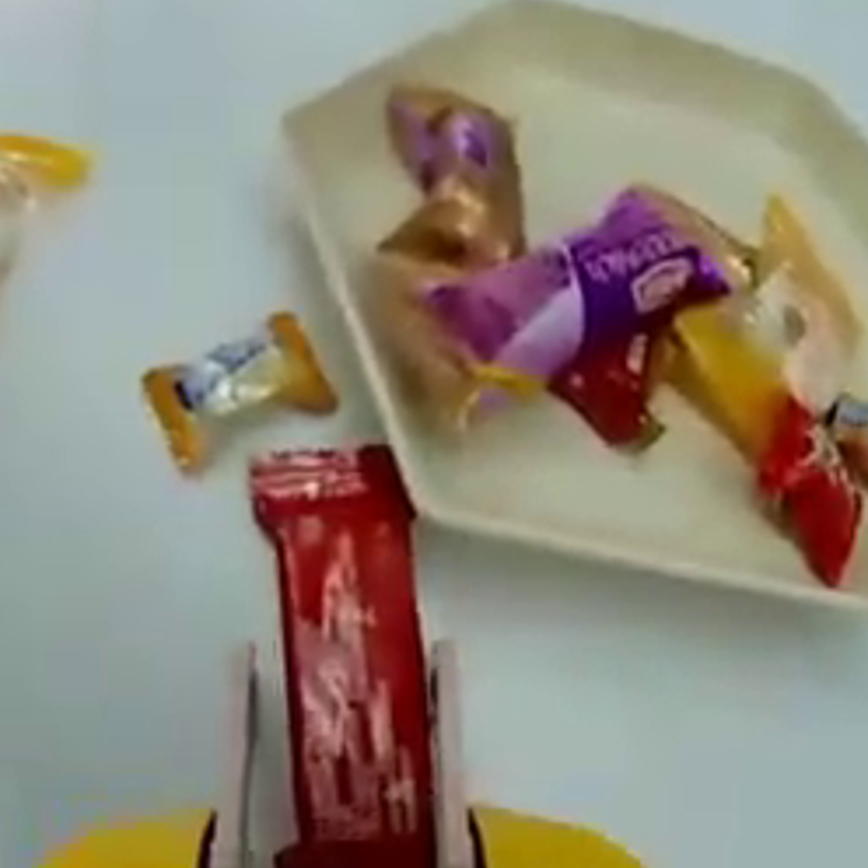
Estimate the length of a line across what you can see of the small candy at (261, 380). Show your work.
True span ≈ 4.0 cm
Edges: (163, 424), (317, 357)
Span in the image = √((317 − 163)² + (424 − 357)²) = 168 px
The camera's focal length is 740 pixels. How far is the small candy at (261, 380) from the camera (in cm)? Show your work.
Depth = focal length × true span / span in the image = 740 × 4.0 / 168 = 17.6 cm
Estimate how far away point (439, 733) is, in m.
0.119
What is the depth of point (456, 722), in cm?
11.9
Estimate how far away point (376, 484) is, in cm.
15.6
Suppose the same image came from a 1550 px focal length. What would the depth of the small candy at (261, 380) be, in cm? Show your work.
Depth = focal length × true span / span in the image = 1550 × 4.0 / 168 = 36.9 cm
